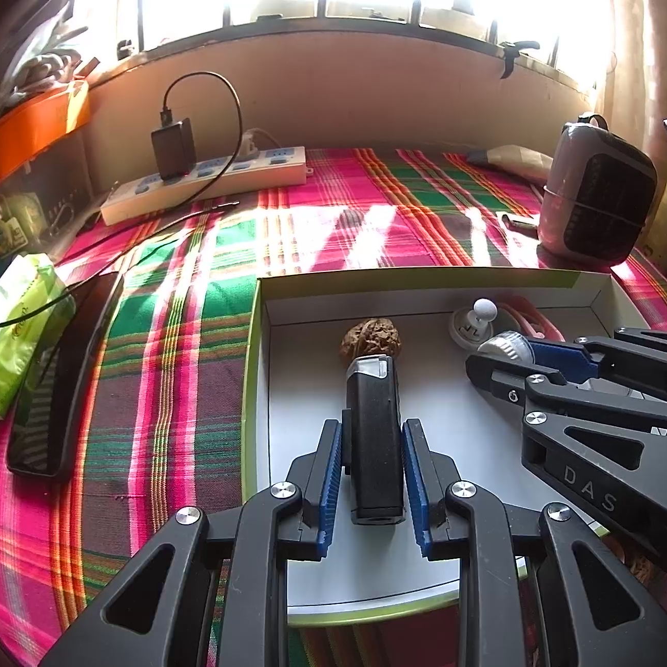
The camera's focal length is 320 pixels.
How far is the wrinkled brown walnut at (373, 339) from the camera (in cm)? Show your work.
Real span ≈ 2.8 cm
Opposite edges: (339, 346), (399, 334)
Apparent span = √((399 - 339)² + (346 - 334)²) = 61 px
Depth = focal length × real span / apparent span = 320 × 2.8 / 61 = 14.7 cm
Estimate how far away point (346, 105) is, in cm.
37.4
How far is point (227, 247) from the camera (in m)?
0.223
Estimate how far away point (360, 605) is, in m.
0.090
